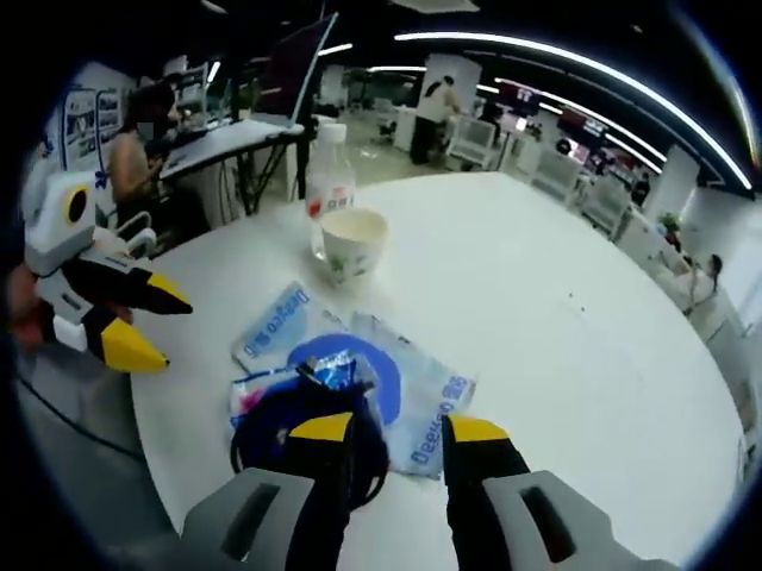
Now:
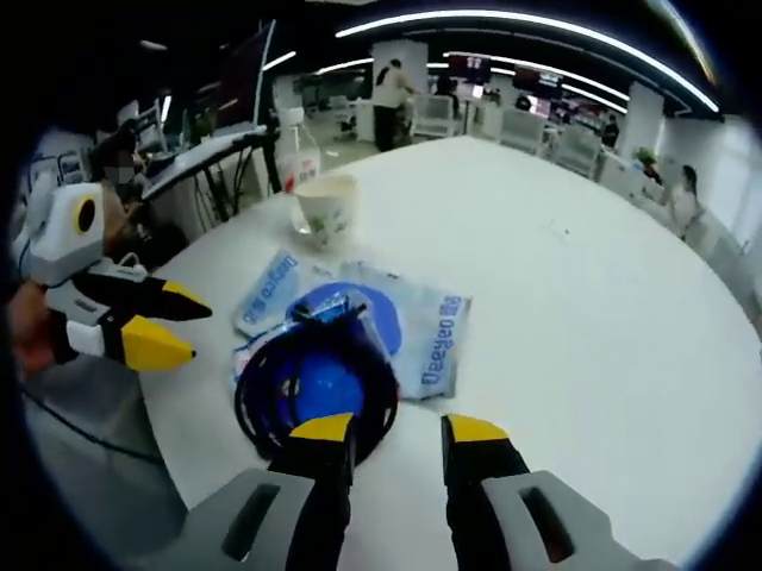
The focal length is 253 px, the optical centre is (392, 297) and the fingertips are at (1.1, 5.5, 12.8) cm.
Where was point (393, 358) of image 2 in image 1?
[389, 430]
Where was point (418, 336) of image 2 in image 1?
[417, 410]
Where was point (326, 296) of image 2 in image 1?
[334, 352]
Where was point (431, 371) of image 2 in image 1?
[423, 451]
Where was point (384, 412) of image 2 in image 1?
[372, 480]
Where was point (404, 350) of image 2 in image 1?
[401, 421]
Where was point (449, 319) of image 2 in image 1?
[450, 402]
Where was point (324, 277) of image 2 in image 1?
[334, 325]
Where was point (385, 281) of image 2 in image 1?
[395, 344]
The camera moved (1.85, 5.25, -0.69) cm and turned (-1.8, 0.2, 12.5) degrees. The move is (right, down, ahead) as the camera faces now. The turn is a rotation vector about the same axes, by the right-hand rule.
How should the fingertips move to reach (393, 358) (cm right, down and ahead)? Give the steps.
Match in image 1: (389, 430)
Lens distortion: too large to triangulate
Depth ~ 20.0 cm
Right of the camera = (x - centre x) * depth / focal length = (393 - 392) * 20.0 / 253 = 0.1 cm
Down from the camera = (y - centre y) * depth / focal length = (358 - 297) * 20.0 / 253 = 4.8 cm
Offset = (right, down, depth) - fingertips = (0.1, 4.8, 20.0) - (1.1, 5.5, 12.8) = (-1.0, -0.7, 7.2) cm
Between the fingers? no
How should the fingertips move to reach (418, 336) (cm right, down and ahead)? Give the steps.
Match in image 1: (417, 410)
Lens distortion: too large to triangulate
Depth ~ 20.9 cm
Right of the camera = (x - centre x) * depth / focal length = (418 - 392) * 20.9 / 253 = 2.1 cm
Down from the camera = (y - centre y) * depth / focal length = (336 - 297) * 20.9 / 253 = 3.2 cm
Offset = (right, down, depth) - fingertips = (2.1, 3.2, 20.9) - (1.1, 5.5, 12.8) = (1.0, -2.3, 8.1) cm
Between the fingers? no
